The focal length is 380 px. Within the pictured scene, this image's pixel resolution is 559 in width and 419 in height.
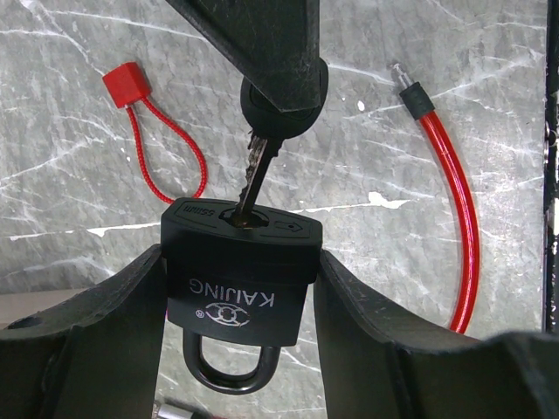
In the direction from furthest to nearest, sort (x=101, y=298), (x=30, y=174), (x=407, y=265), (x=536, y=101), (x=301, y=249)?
(x=30, y=174) > (x=407, y=265) > (x=536, y=101) > (x=301, y=249) > (x=101, y=298)

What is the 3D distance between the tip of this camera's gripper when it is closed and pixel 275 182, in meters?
0.204

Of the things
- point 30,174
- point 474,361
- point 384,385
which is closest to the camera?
point 474,361

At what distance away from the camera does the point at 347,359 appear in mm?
90

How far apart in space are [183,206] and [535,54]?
0.292m

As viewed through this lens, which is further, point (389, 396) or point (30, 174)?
point (30, 174)

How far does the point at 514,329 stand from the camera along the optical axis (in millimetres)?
341

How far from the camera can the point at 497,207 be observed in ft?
1.041

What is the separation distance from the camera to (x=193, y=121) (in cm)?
34.8

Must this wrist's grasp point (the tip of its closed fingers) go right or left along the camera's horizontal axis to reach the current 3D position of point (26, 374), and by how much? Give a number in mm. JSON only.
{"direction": "left", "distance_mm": 22}

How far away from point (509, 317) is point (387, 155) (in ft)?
0.588

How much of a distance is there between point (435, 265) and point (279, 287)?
9.86 inches

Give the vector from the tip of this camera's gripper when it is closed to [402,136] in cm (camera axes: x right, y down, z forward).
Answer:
(11.5, -7.9, 16.9)

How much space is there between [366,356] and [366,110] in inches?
10.75

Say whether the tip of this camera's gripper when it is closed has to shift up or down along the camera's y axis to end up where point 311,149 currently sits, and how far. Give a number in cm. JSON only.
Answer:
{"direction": "up", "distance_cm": 7.1}

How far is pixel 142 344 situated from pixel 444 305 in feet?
1.021

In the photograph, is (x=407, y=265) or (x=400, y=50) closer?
(x=400, y=50)

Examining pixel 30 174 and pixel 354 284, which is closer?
pixel 354 284

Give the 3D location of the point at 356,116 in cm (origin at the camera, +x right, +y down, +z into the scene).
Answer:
(6.4, -7.8, 32.0)

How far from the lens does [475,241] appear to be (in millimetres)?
317

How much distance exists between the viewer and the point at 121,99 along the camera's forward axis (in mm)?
337

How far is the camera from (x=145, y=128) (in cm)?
35.9

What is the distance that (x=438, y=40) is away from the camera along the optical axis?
29.5 centimetres

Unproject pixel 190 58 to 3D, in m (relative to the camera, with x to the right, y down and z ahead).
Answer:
(-0.080, -0.135, 0.334)

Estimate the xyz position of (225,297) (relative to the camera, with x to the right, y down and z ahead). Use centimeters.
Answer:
(-1.9, 3.1, 13.3)

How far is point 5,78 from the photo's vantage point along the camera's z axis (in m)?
0.375

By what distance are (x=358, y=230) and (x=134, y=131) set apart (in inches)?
9.07
